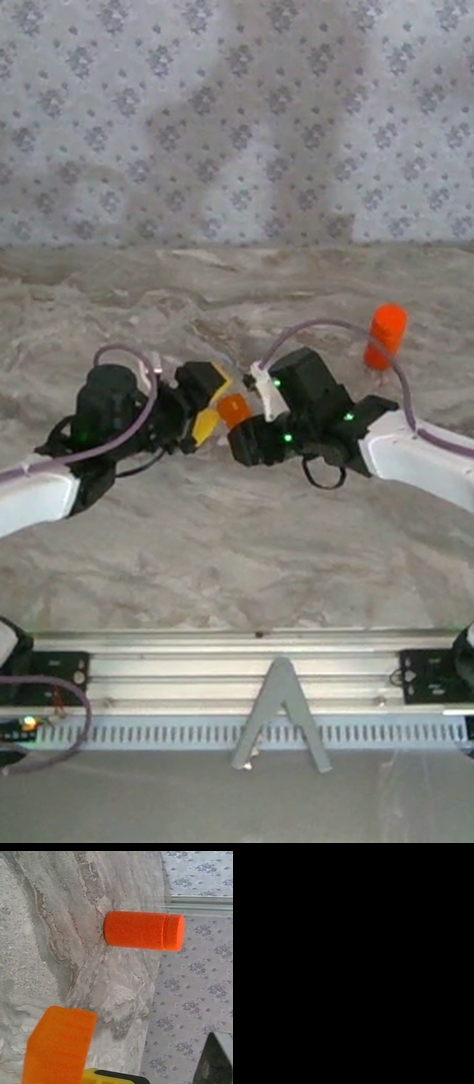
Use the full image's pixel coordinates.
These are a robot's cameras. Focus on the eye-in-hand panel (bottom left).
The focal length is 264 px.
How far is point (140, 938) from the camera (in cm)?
36.9
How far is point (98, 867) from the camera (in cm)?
34.3
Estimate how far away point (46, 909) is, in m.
0.261
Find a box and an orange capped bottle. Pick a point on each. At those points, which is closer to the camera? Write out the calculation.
Box: pixel (58, 1067), depth: about 9.4 cm
Orange capped bottle: pixel (144, 930), depth: about 36.3 cm
Depths: 9.4 < 36.3
Answer: box
